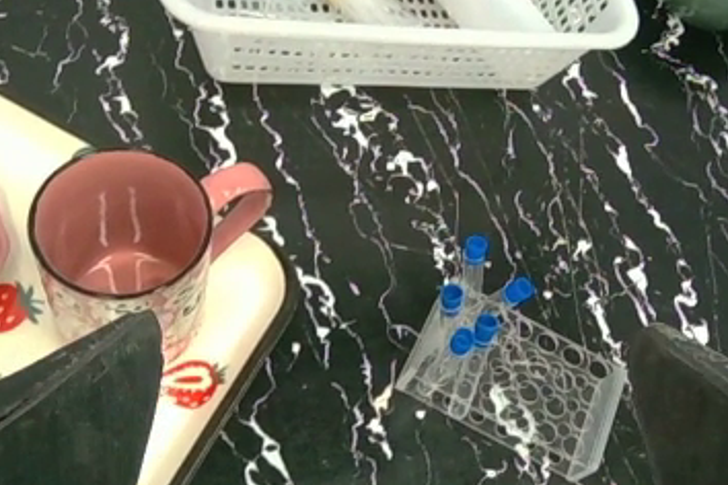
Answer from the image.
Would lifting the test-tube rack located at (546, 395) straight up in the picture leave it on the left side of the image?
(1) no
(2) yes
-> 1
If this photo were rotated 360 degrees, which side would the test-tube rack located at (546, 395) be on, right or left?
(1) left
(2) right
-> 2
